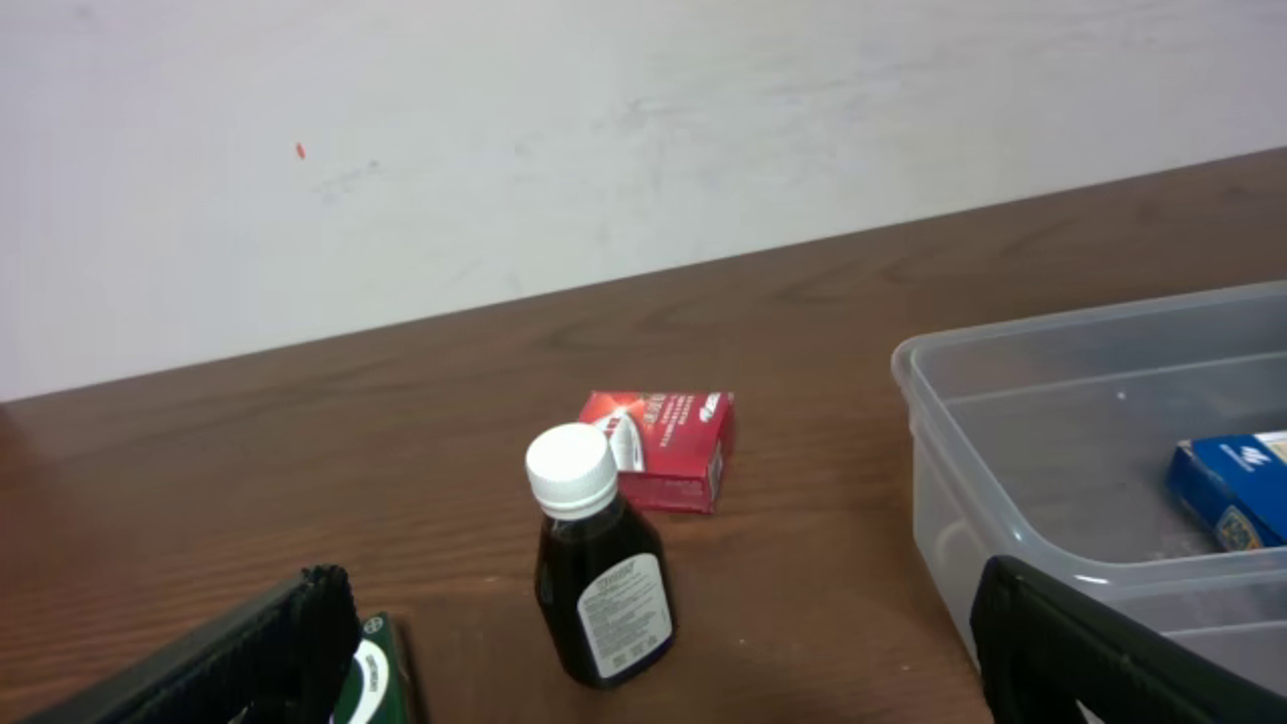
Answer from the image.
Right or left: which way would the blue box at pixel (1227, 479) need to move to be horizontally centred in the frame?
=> Left
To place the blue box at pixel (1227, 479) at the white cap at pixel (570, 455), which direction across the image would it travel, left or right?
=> Left
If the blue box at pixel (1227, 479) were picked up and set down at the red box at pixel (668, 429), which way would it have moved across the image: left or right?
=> Left
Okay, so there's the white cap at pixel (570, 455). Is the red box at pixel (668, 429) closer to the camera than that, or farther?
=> Farther
